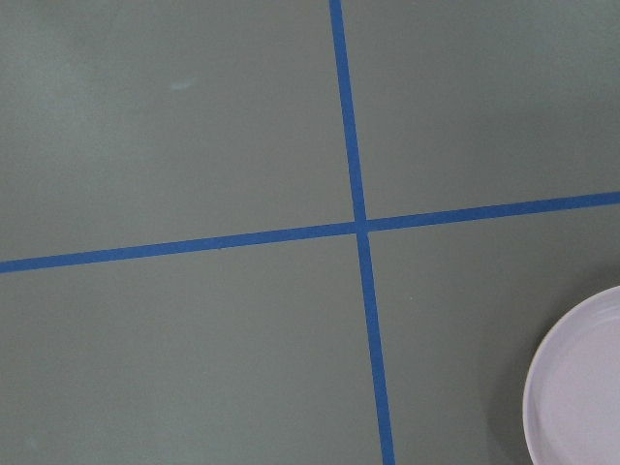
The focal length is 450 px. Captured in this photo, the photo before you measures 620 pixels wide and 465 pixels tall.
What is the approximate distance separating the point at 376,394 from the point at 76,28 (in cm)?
41.7

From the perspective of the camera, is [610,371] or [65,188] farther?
[65,188]

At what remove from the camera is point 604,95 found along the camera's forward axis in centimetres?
37.0

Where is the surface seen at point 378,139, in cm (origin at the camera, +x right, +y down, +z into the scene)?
(5.8, -8.1, 38.2)

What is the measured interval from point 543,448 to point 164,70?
44.4 cm

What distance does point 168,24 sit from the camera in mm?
399

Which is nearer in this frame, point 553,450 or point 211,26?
point 553,450

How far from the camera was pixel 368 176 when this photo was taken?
381 millimetres

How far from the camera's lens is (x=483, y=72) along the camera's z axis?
0.38 metres

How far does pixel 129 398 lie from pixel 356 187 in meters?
0.27

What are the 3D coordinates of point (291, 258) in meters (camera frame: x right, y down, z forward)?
(-0.016, 0.020, 0.383)

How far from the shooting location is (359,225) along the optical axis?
1.247 feet

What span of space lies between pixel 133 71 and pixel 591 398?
471 millimetres

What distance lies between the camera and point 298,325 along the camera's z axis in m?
0.38

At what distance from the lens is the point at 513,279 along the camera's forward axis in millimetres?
369

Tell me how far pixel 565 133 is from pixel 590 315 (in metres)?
0.15

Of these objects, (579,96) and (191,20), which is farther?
(191,20)

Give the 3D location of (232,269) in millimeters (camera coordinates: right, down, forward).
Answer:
(-67, 30, 386)

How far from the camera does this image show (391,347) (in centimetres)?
37.4

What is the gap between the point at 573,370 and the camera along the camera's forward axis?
0.35 m

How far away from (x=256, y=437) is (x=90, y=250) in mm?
216
